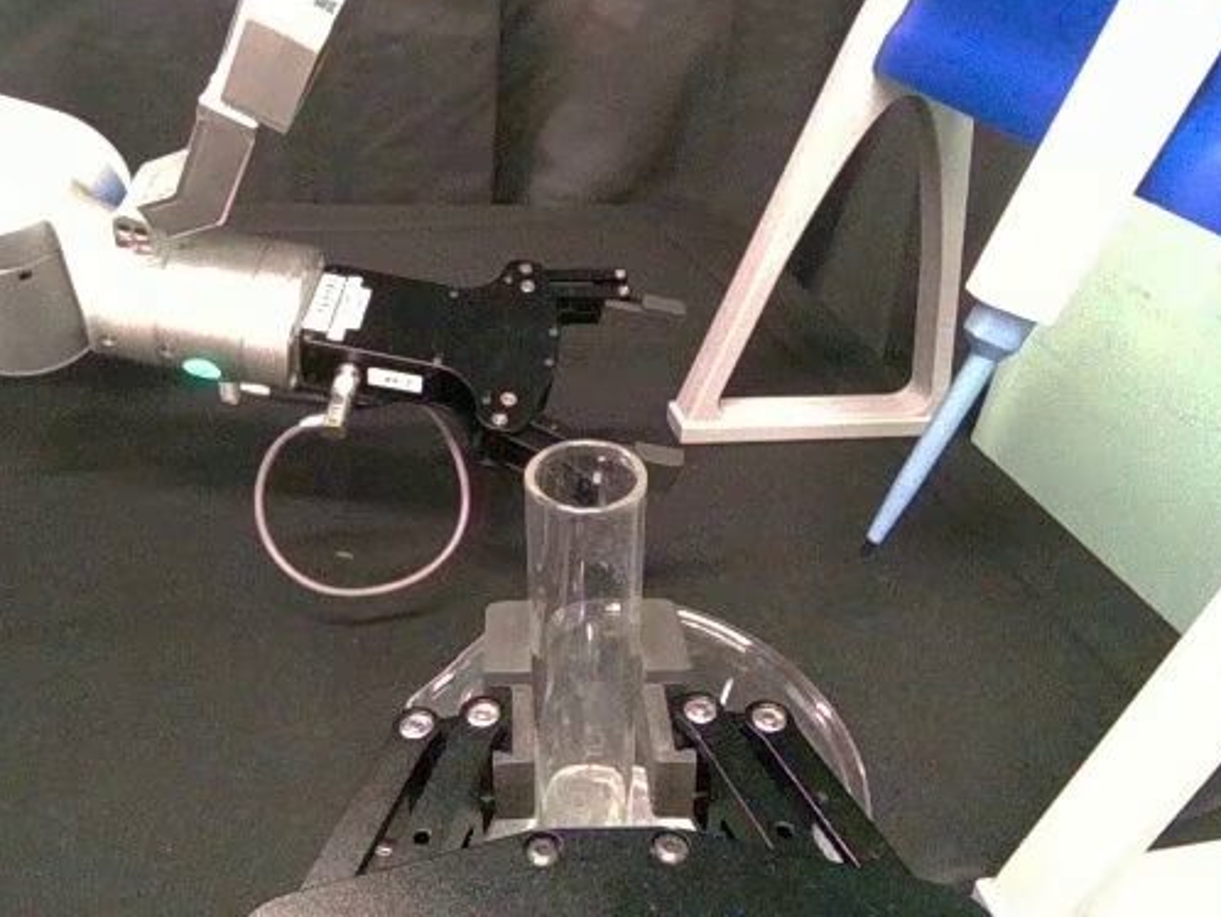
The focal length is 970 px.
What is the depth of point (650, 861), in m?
0.099
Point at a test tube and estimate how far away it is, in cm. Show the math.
Pixel: (587, 587)
Endpoints: (528, 635), (640, 632)
Span in the image = √((640 − 528)² + (635 − 632)²) = 112 px
True span ≈ 1.6 cm
Distance = focal length × true span ÷ span in the image = 970 × 1.6 ÷ 112 = 13.9 cm
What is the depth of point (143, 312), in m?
0.355
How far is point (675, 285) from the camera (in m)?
0.709
